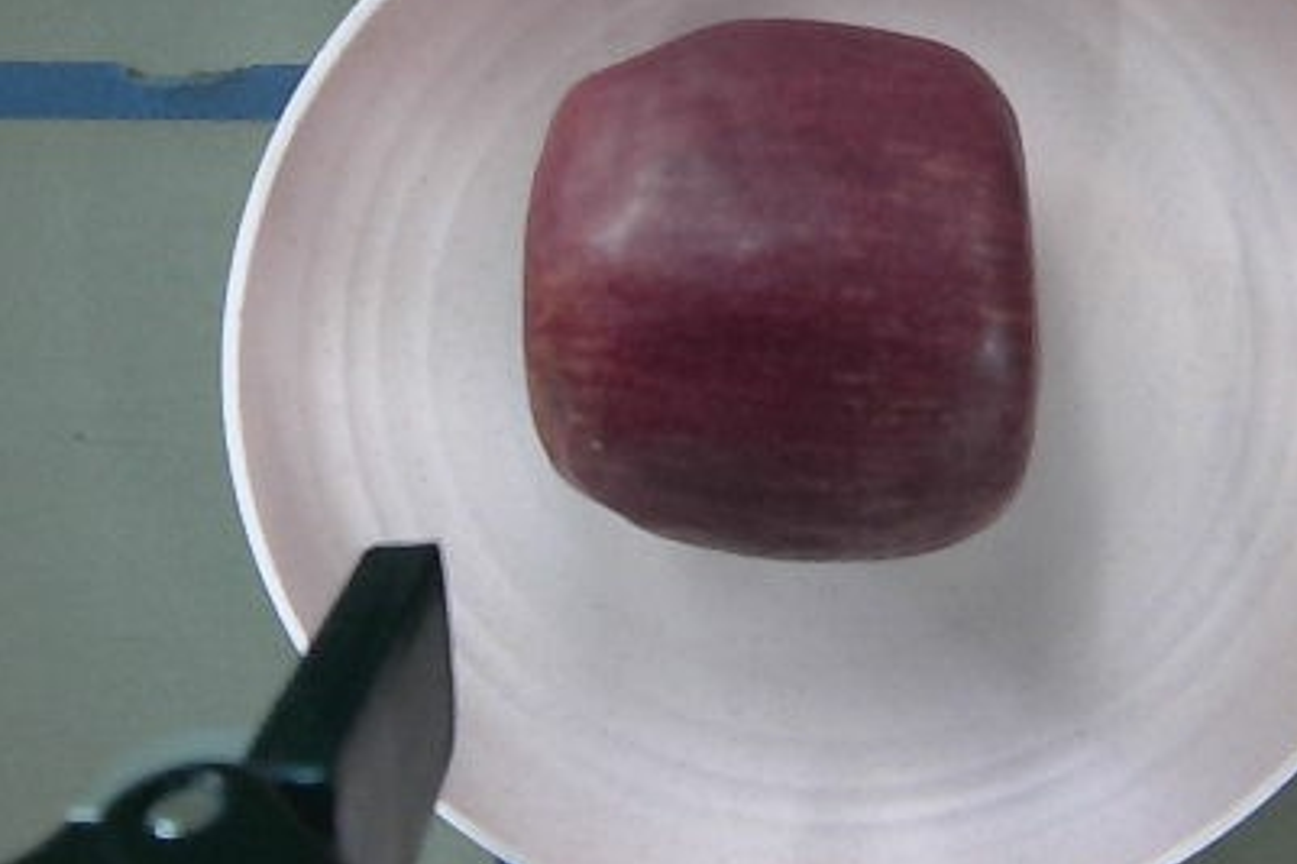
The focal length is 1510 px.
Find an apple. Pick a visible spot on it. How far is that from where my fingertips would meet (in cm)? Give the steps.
Where the fingertips would meet: pixel (898, 585), depth ≈ 15.9 cm
Apple: pixel (781, 273), depth ≈ 17.9 cm
Ahead = object depth - fingertip depth = 17.9 - 15.9 = 2.0 cm
Right of the fingertips ≈ -1.2 cm
Down from the fingertips ≈ -3.2 cm
Total distance = sqrt(ahead^2 + right^2 + down^2) = sqrt(2.0^2 + (-1.2)^2 + (-3.2)^2) = 4.0 cm
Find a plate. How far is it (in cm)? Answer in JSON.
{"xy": [946, 749], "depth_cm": 27.6}
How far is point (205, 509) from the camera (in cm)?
27.8
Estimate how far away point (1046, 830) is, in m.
0.270
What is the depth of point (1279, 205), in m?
0.247
